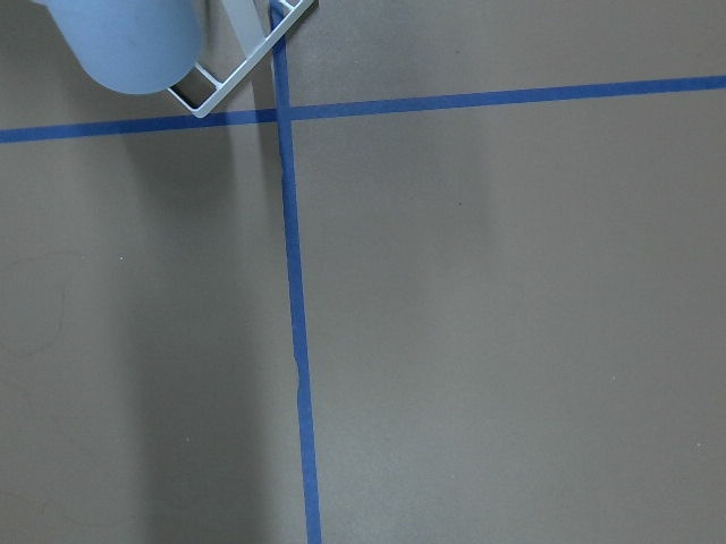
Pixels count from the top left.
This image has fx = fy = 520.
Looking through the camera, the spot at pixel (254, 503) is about 15.0 in away.
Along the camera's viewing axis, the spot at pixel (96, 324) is 15.0 in out.
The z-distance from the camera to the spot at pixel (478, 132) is 15.5 in.
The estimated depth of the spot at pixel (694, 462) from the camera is 15.3 in.
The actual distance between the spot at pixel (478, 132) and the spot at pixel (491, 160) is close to 0.9 in.
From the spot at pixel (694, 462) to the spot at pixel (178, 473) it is 15.0 in.
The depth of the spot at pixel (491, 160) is 15.4 in.
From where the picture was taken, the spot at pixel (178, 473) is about 15.0 in away.
